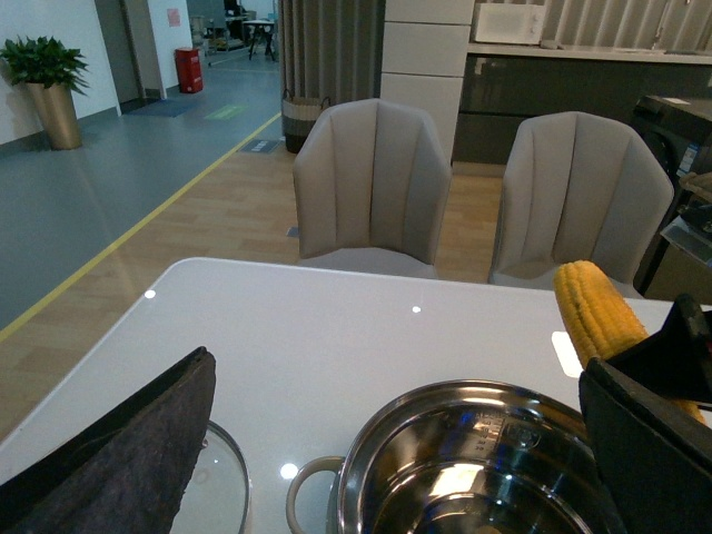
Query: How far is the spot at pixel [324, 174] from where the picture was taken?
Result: 139.5 cm
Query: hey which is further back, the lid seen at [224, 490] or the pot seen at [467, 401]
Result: the lid
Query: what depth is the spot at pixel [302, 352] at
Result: 64.1 cm
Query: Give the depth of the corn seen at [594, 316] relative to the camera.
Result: 27.6 cm
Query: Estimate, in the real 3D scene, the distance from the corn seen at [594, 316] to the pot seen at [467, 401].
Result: 14.2 cm
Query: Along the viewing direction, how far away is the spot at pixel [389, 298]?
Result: 75.9 cm
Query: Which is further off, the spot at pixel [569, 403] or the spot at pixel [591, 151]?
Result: the spot at pixel [591, 151]
